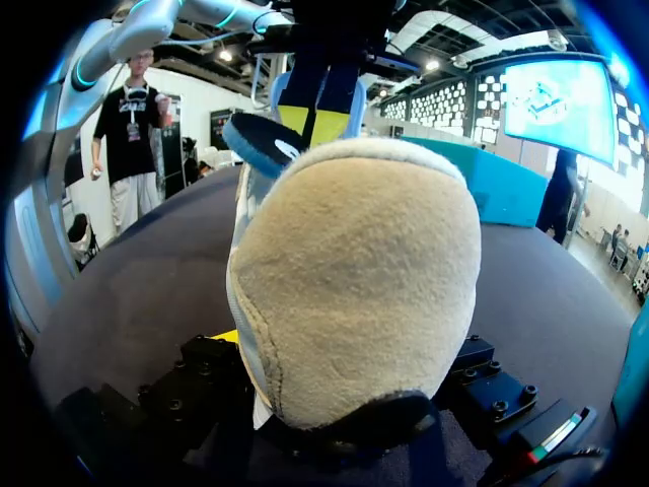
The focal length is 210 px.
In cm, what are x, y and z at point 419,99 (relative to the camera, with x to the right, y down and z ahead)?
(264.3, -490.2, 538.0)

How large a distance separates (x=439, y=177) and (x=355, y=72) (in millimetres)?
118

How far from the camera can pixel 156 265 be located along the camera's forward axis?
0.593ft

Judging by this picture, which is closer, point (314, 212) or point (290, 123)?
point (314, 212)

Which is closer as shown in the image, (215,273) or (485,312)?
(485,312)

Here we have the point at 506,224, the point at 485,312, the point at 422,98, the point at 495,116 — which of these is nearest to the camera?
the point at 485,312

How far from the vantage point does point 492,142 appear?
397.3 cm

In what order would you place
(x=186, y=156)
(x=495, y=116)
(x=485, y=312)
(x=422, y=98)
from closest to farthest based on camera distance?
1. (x=485, y=312)
2. (x=186, y=156)
3. (x=495, y=116)
4. (x=422, y=98)

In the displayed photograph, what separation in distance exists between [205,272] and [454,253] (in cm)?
21.1

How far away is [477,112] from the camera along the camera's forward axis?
13.171 feet

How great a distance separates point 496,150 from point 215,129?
6.673m

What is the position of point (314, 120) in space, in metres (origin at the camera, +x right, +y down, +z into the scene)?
(-0.015, -0.080, 0.114)

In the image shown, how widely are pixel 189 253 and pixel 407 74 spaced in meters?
0.286

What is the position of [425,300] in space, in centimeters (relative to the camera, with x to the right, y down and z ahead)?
(2.1, 1.2, 4.8)

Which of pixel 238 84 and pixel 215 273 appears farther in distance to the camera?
pixel 238 84

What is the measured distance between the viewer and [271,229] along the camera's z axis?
49 millimetres

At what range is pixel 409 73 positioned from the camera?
4.65 inches

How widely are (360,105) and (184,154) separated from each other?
343.3cm

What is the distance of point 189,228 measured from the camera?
10.29 inches

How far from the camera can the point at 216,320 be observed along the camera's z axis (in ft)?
0.446

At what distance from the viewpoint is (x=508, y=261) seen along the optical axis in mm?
237

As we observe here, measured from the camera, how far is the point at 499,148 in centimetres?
366.4

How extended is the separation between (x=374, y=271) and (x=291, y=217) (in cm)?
2.2
